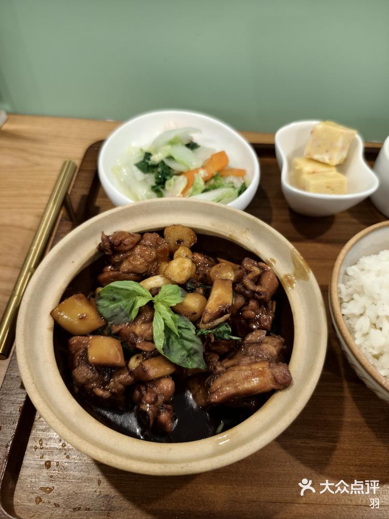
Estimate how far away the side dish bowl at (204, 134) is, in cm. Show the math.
Edges: (97, 159), (260, 165)
Actual size ~ 15.2 cm
Size in the image = sqrt((260 - 97)**2 + (165 - 159)**2) = 163 px
Focal length ~ 350 px
Distance = focal length * actual size / size in the image = 350 * 15.2 / 163 = 32.6 cm
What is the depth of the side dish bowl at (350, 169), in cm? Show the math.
Edges: (280, 179), (378, 179)
Actual size ~ 9.4 cm
Size in the image = 378 - 280 = 98 px
Distance = focal length * actual size / size in the image = 350 * 9.4 / 98 = 33.6 cm
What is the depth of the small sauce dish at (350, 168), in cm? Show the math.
Edges: (280, 179), (378, 179)
Actual size ~ 9.5 cm
Size in the image = 378 - 280 = 98 px
Distance = focal length * actual size / size in the image = 350 * 9.5 / 98 = 33.9 cm
